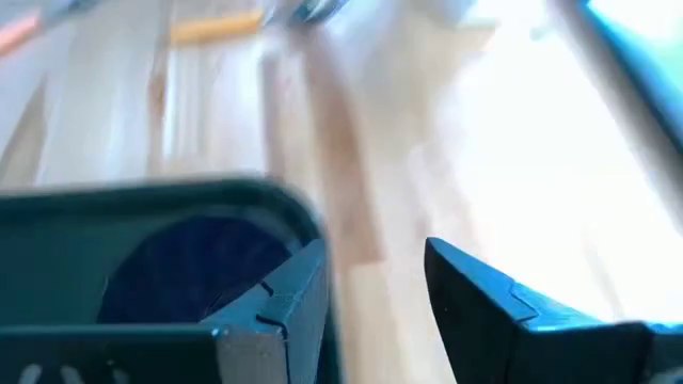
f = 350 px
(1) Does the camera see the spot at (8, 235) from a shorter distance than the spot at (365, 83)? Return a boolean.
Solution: True
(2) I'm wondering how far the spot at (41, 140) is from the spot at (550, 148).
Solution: Around 492 millimetres.
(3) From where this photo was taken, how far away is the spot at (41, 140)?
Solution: Around 305 millimetres.
